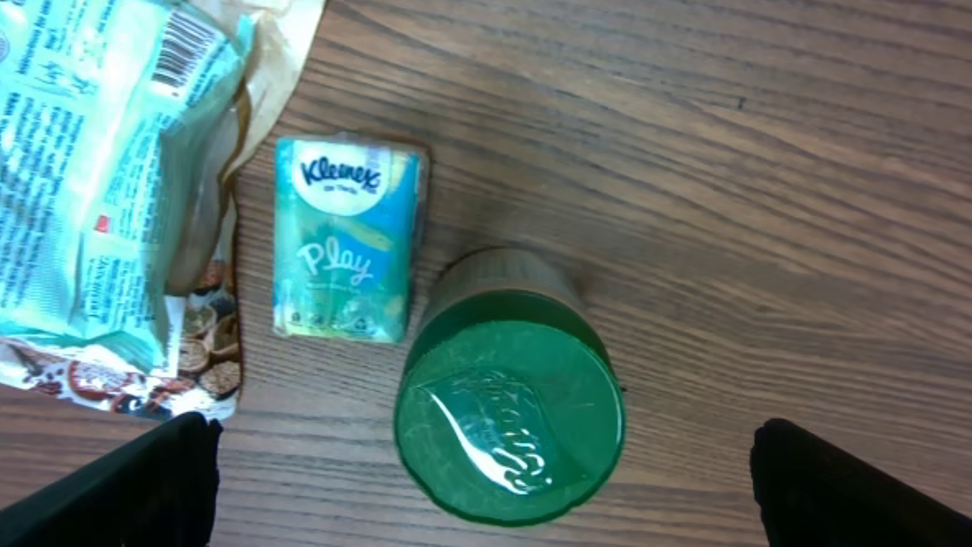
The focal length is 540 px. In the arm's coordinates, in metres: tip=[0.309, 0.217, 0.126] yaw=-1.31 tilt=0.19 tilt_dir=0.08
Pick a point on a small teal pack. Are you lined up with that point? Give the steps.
Small teal pack: at (350, 177)
Going straight down, the gripper lands at: (491, 336)
Gap right in the picture ≈ -0.050 m
Gap up in the picture ≈ 0.035 m
Picture right, in the arm's axes = (cos(yaw), sin(yaw)) = (cos(-1.31), sin(-1.31)) = (0.258, -0.966)
Picture up, in the arm's axes = (-sin(yaw), cos(yaw)) = (0.966, 0.258)
Move = gap right × picture right + gap up × picture up = -0.050 × (0.258, -0.966) + 0.035 × (0.966, 0.258) = (0.021, 0.057) m
Target = tip + move = (0.309, 0.217) + (0.021, 0.057) = (0.330, 0.274) m
Distance to move = √(0.021² + 0.057²) = 0.061 m
Lined up (within 0.02 m)? 0.061 ≥ 0.02, so no
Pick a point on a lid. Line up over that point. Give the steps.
Lid: at (511, 401)
Going straight down, the gripper lands at: (491, 336)
Gap right in the picture ≈ 0.005 m
Gap up in the picture ≈ -0.019 m
Picture right, in the arm's axes = (cos(yaw), sin(yaw)) = (cos(-1.31), sin(-1.31)) = (0.258, -0.966)
Picture up, in the arm's axes = (-sin(yaw), cos(yaw)) = (0.966, 0.258)
Move = gap right × picture right + gap up × picture up = 0.005 × (0.258, -0.966) + (-0.019) × (0.966, 0.258) = (-0.017, -0.010) m
Target = tip + move = (0.309, 0.217) + (-0.017, -0.010) = (0.292, 0.207) m
Distance to move = √((-0.017)² + (-0.010)²) = 0.01972 m
Already lined up (within 0.02 m)? 0.01972 < 0.02, so yes
